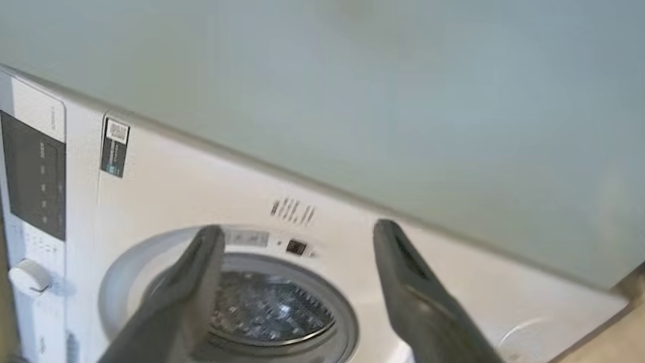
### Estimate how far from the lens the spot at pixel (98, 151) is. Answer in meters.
0.36 meters.

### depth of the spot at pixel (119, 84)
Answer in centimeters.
32 centimeters.

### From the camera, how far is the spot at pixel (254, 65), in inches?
13 inches.

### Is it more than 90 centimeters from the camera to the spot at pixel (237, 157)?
No.

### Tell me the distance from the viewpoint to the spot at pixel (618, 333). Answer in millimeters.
529 millimeters.

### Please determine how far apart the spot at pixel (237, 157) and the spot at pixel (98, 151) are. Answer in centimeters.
14 centimeters.

